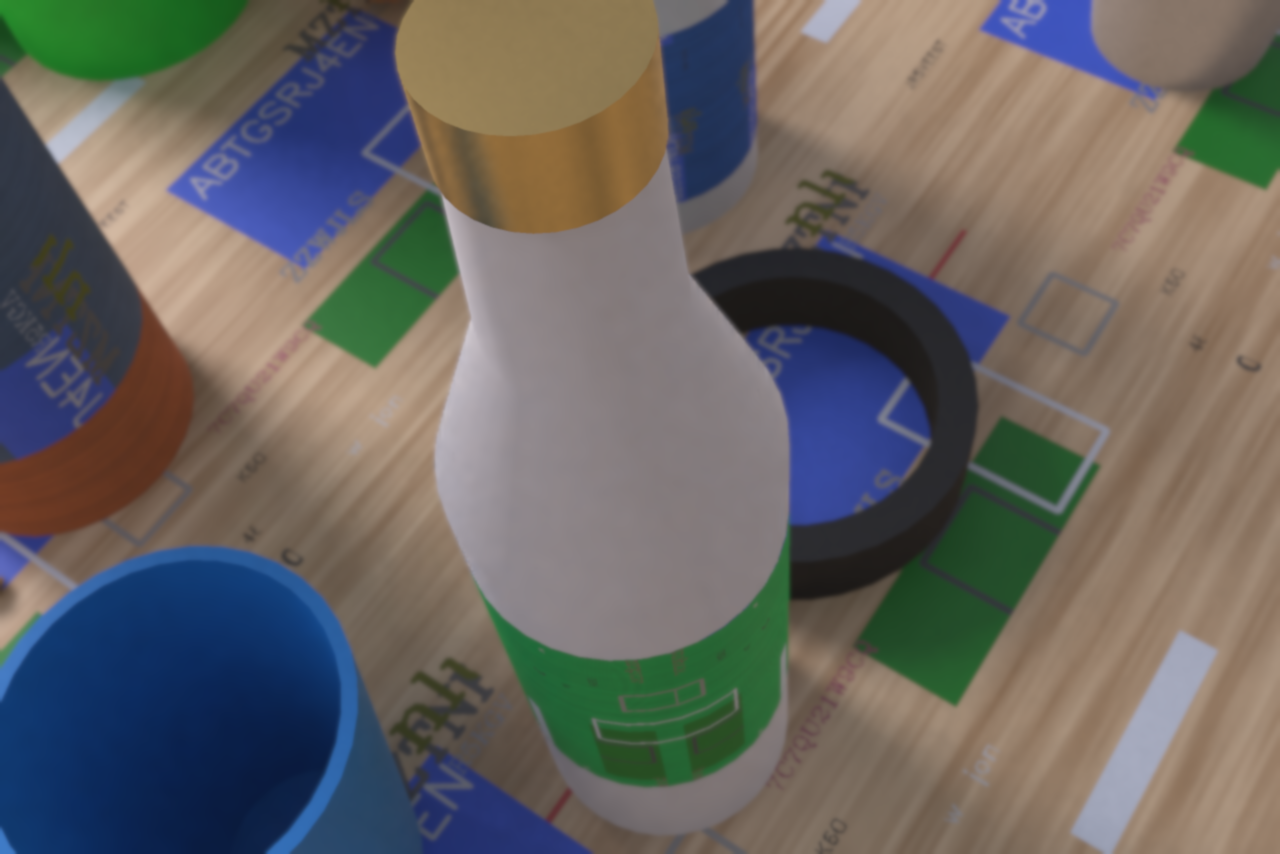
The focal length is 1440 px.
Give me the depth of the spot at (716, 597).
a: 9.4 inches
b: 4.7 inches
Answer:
a: 9.4 inches
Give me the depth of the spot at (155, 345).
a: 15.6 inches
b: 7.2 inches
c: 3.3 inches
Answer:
a: 15.6 inches
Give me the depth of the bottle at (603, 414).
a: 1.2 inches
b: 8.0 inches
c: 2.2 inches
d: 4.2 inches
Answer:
b: 8.0 inches
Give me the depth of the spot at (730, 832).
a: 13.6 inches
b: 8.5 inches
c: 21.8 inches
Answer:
a: 13.6 inches
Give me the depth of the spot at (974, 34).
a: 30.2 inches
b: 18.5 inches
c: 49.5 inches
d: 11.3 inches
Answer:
b: 18.5 inches
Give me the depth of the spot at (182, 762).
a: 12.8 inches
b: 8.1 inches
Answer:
a: 12.8 inches
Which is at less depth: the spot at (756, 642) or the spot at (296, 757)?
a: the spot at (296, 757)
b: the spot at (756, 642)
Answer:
b: the spot at (756, 642)
